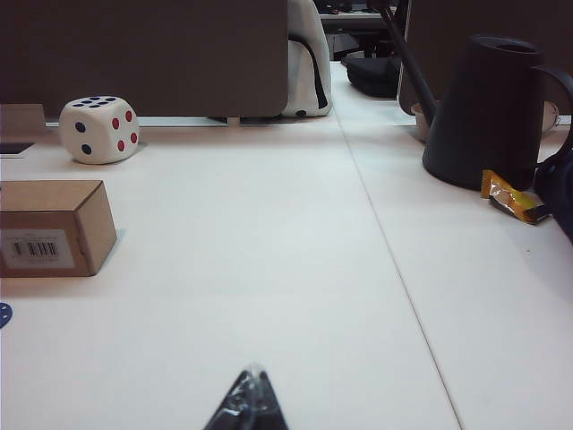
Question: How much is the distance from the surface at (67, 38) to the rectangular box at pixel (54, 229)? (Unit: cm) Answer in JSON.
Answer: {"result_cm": 47.6}

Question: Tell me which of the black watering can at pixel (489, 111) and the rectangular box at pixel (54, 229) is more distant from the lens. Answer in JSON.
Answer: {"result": "black watering can"}

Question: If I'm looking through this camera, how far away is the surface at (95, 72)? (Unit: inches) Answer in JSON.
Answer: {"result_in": 27.7}

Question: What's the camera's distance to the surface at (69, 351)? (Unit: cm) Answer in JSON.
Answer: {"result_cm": 29.4}

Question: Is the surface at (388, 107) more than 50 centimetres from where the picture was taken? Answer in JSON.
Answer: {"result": true}

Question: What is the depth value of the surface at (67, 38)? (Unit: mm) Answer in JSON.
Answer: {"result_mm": 674}

